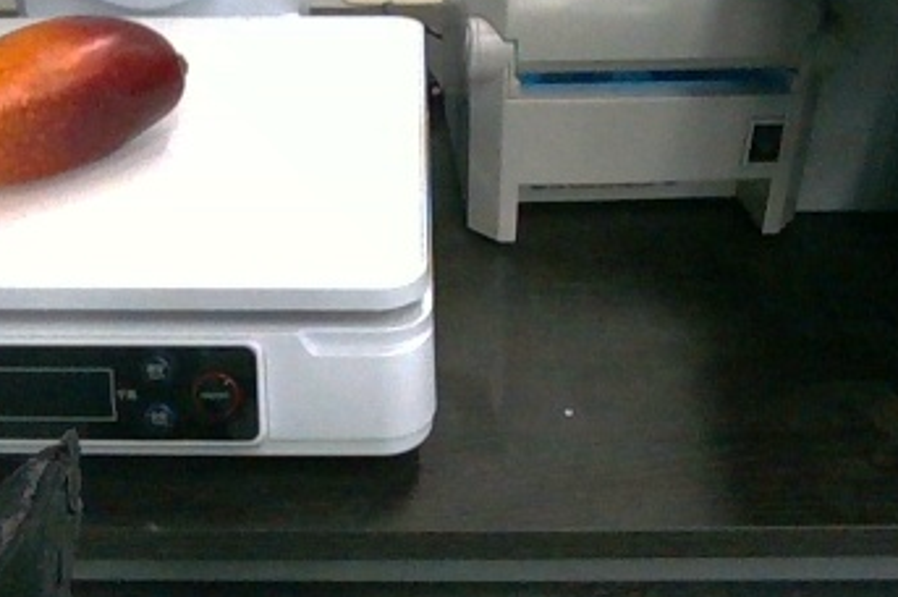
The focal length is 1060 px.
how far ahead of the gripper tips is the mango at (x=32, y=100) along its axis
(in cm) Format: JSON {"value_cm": 29.7}
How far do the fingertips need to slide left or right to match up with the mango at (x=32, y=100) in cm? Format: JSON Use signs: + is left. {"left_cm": 15.4}
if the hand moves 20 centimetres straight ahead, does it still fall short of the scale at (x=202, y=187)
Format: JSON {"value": true}
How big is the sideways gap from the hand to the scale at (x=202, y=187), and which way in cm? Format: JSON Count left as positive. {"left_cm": 9.3}
